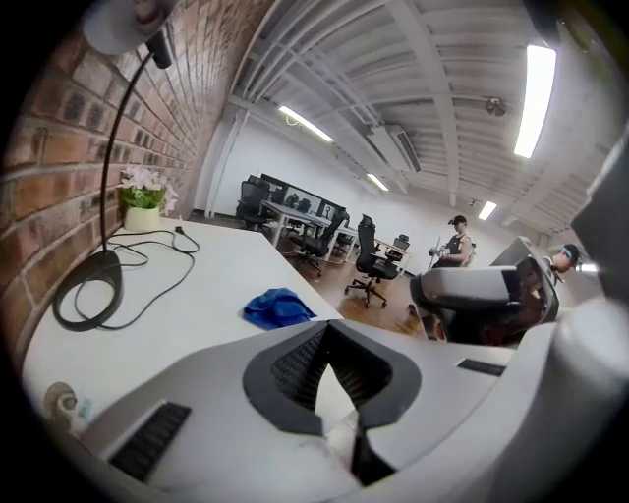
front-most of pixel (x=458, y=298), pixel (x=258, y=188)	pixel (x=458, y=298)
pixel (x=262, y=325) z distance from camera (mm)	237
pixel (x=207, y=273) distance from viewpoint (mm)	302
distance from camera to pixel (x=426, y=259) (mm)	4000
